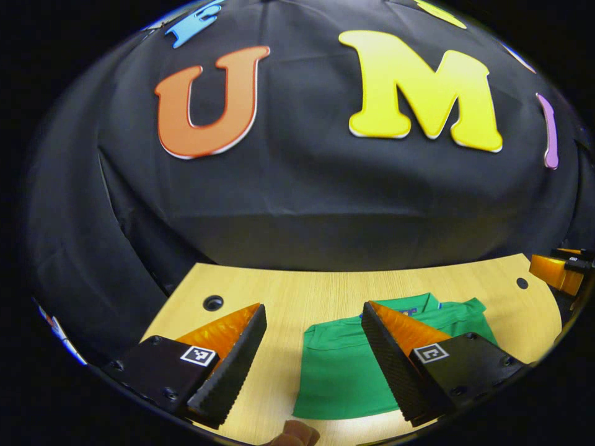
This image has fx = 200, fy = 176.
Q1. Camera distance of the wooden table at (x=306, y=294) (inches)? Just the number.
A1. 15.8

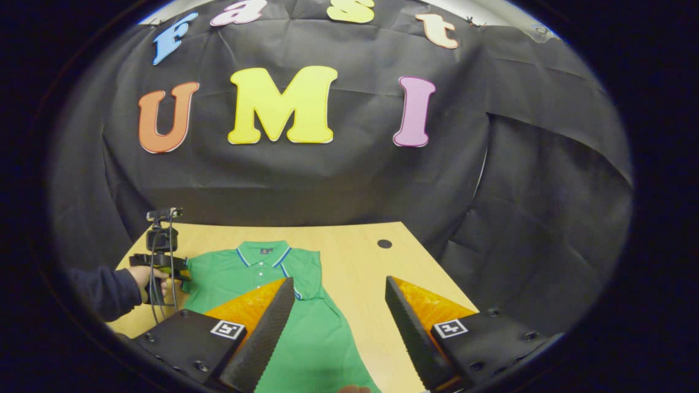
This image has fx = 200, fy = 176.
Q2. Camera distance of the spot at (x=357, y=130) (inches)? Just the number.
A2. 24.5

